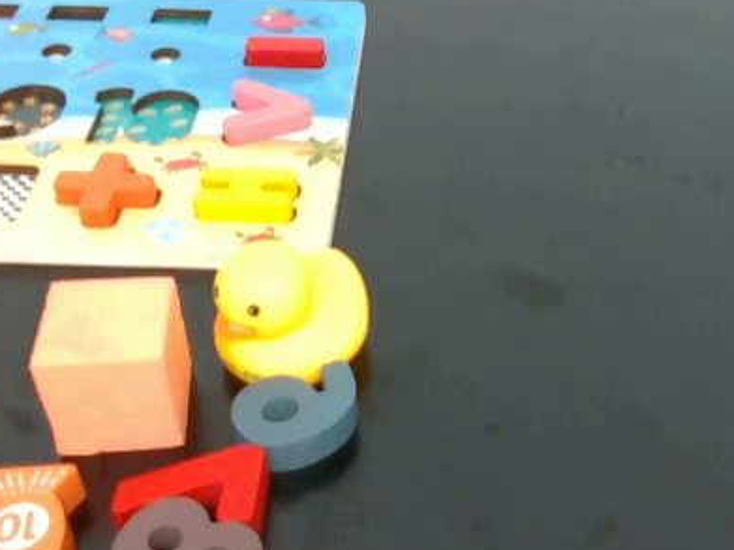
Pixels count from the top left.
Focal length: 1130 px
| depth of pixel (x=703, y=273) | 0.378 m. |
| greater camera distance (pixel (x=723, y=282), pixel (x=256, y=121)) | Pixel (x=256, y=121). |
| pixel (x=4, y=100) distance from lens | 0.463 m. |
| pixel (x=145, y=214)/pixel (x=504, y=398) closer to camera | Pixel (x=504, y=398). |
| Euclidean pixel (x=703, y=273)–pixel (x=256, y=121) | 0.177 m. |
